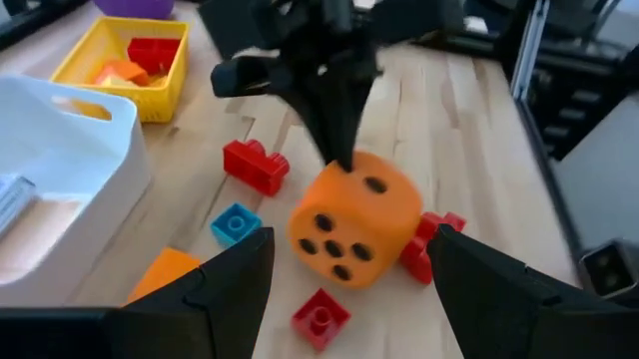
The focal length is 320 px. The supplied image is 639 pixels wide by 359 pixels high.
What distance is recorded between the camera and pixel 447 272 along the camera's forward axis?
9.0 centimetres

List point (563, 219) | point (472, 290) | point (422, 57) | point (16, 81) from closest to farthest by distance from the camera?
point (472, 290)
point (16, 81)
point (563, 219)
point (422, 57)

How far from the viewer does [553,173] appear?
0.40 metres

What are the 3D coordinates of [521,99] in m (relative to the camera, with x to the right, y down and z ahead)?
(0.315, -0.132, 0.507)

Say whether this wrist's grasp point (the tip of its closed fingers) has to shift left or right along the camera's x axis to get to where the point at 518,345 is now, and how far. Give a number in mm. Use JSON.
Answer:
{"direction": "right", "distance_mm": 29}

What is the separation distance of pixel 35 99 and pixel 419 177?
38.9 cm

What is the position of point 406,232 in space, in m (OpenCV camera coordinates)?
(0.058, 0.035, 0.221)

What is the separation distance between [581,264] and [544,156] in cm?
16.6

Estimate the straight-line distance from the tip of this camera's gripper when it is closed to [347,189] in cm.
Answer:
11.9

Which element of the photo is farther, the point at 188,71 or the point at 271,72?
the point at 188,71

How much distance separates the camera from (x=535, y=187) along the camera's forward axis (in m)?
0.38

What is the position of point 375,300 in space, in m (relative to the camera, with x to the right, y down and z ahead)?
(0.045, 0.100, 0.273)

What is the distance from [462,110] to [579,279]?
0.26m

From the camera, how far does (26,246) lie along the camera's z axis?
9.56 inches

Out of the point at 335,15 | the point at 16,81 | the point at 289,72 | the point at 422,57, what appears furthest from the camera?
the point at 422,57

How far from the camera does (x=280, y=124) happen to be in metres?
0.40

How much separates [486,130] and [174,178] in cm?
40.2

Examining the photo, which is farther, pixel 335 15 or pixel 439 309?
pixel 439 309

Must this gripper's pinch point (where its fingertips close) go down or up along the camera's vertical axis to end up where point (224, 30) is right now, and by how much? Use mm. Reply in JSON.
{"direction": "up", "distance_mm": 102}

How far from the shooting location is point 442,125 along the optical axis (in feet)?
1.45

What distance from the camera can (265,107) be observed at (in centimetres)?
42.0

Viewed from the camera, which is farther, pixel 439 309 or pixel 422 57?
pixel 422 57

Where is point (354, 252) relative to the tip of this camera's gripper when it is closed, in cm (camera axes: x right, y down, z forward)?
(1.3, 3.1, 12.1)

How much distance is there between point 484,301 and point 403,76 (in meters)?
0.49

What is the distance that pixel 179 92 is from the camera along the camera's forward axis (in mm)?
402

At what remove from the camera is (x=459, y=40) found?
57.7 centimetres
